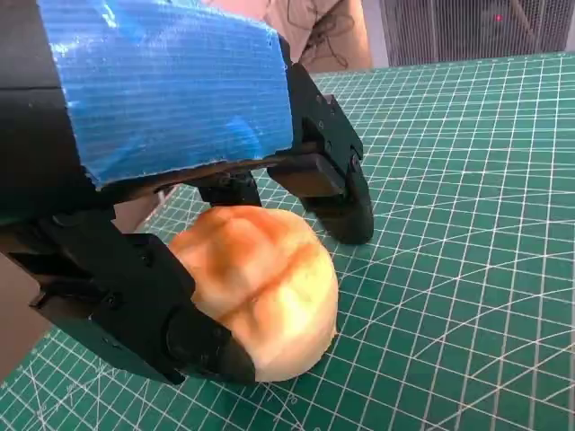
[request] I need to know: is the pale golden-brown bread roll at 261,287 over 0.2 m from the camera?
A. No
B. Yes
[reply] A
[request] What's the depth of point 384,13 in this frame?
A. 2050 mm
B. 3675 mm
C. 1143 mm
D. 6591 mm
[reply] C
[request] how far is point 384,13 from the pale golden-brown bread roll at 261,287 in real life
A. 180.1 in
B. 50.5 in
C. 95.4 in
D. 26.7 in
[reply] B
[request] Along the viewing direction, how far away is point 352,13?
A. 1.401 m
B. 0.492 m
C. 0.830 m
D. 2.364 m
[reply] D
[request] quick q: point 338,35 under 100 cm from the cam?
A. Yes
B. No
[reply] B
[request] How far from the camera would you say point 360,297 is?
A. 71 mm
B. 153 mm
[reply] B
